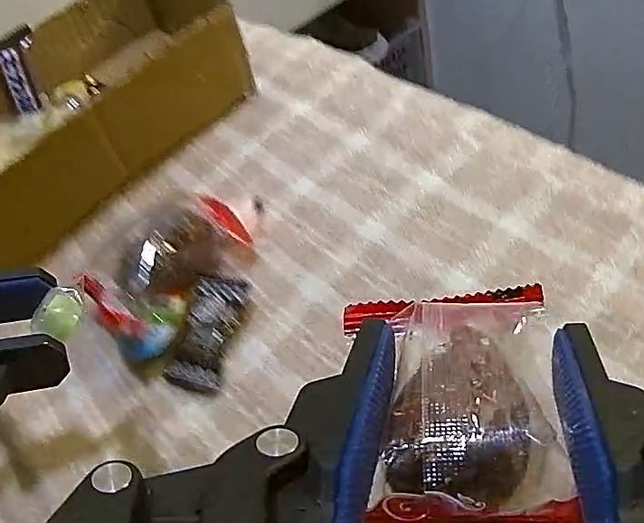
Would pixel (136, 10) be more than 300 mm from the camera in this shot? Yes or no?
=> yes
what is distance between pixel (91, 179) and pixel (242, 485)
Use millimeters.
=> 262 mm
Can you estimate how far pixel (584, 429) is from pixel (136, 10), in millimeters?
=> 447 mm
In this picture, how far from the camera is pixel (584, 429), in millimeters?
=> 82 mm
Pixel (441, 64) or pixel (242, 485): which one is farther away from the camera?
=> pixel (441, 64)
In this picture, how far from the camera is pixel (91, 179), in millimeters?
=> 297 mm
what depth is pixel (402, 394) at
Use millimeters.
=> 116 mm
